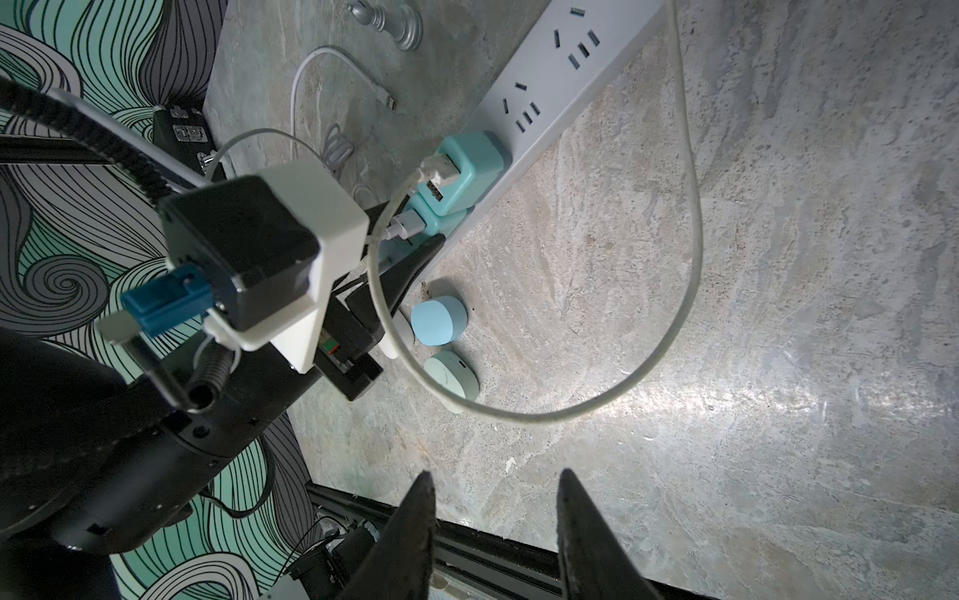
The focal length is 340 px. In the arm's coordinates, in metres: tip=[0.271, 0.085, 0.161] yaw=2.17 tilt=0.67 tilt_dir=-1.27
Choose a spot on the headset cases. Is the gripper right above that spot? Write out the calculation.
Headset cases: at (438, 328)
Going straight down, the gripper lands at: (642, 320)
Gap right in the image: about -0.164 m
Gap up in the image: about -0.036 m
Image right, in the arm's axes = (cos(yaw), sin(yaw)) = (cos(2.17), sin(2.17)) = (-0.564, 0.826)
Image up, in the arm's axes = (-sin(yaw), cos(yaw)) = (-0.826, -0.564)
Move = gap right * image right + gap up * image up = -0.164 * (-0.564, 0.826) + (-0.036) * (-0.826, -0.564) = (0.122, -0.115) m
Target = tip + move = (0.271, 0.085) + (0.122, -0.115) = (0.393, -0.030) m
Length of the move = sqrt(0.122^2 + (-0.115)^2) = 0.168 m
Lined up (within 0.02 m)? 0.168 >= 0.02, so no
